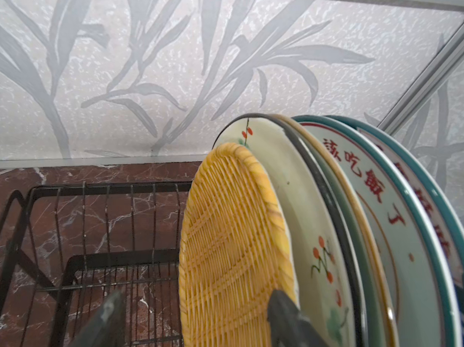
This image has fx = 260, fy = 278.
**Question:** What lateral correction lines the TCP up with the orange woven-look round plate at pixel (233, 241)? Tell me briefly.
**Answer:** 26 mm right, roughly.

**Question:** The distance from the gripper fingertips to the cream floral plate at pixel (304, 209) is what? Tell me briefly.
**Answer:** Looks like 65 mm.

**Question:** Along the approach direction, how far is the orange woven-look round plate at pixel (233, 241) past the fingertips? Tell me briefly.
**Answer:** Close to 72 mm.

